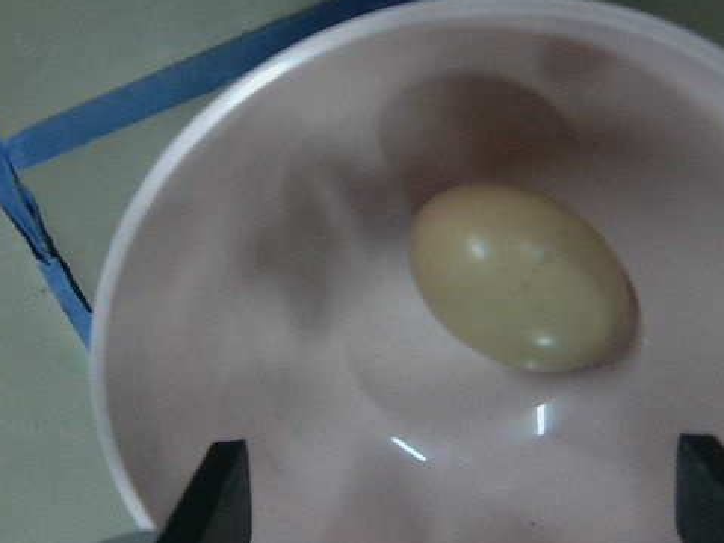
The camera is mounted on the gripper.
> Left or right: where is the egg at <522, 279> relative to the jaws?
right
